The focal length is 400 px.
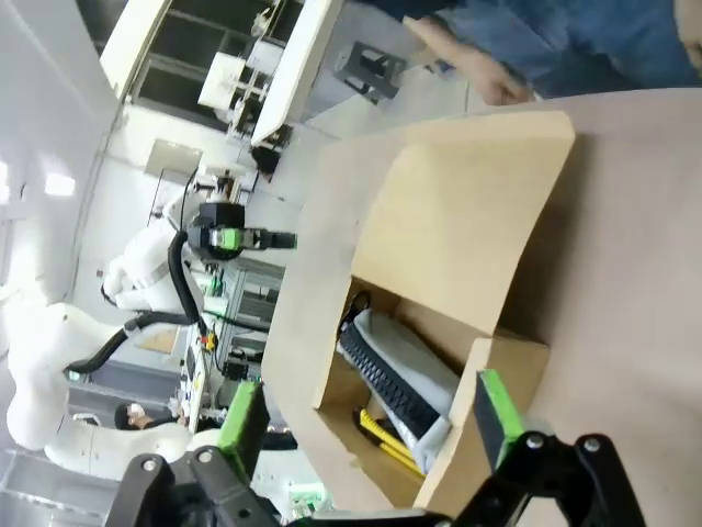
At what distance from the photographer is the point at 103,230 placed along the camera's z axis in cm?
503.8

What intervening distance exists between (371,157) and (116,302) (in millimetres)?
1798

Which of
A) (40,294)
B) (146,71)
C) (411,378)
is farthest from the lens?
(146,71)

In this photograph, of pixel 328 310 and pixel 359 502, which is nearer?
pixel 359 502

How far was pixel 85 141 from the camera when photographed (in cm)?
384.7

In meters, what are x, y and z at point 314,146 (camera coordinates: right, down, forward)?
(-0.356, -1.187, 3.624)

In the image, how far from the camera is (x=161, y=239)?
23.44 inches

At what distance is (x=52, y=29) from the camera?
1943 millimetres

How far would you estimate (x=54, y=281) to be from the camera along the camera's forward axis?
3946 millimetres

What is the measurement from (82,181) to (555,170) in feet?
18.18

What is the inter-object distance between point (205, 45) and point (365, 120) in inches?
154.99

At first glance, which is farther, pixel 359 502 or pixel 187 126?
pixel 187 126

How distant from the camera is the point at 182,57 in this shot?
503.6cm

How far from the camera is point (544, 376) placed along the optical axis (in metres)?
0.31

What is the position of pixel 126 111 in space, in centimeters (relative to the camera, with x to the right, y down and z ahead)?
(-336.5, -239.5, 493.2)

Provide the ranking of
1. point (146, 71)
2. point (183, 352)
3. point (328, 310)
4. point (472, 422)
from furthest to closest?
point (146, 71) > point (183, 352) > point (328, 310) > point (472, 422)

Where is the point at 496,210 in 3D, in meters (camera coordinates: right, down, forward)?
(0.118, -0.050, 0.308)

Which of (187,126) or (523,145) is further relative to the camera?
(187,126)

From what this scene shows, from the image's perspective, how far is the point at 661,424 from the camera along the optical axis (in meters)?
0.20

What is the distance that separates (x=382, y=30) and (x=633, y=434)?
3.53 m

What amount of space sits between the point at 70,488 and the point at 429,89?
4602mm

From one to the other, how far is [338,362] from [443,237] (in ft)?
0.73

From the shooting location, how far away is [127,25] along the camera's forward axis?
4125 mm
